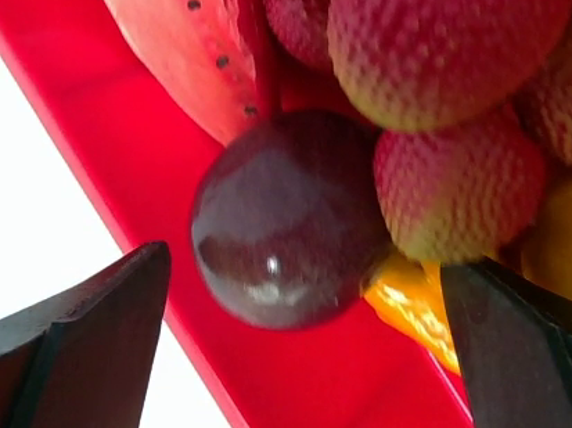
<question>Identify whether the watermelon slice at column 195, row 27 is left or right of the gripper in the image.</question>
<answer>Left, no doubt.</answer>
<question>Is the watermelon slice at column 195, row 27 still farther away than 3 inches along the line the tool tip is pointing? True or false?</question>
<answer>false</answer>
